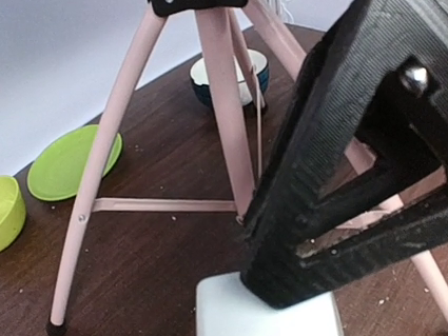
greater camera distance (the surface at column 438, row 134, the surface at column 63, row 15): the surface at column 63, row 15
the surface at column 184, row 156 z distance from camera: 45.9 centimetres
3D distance between the surface at column 184, row 156 and the surface at column 438, row 134: 40.1 centimetres
shallower of the surface at column 181, row 295 and the surface at column 219, row 304: the surface at column 219, row 304
viewer distance to the surface at column 288, row 194: 7.7 centimetres
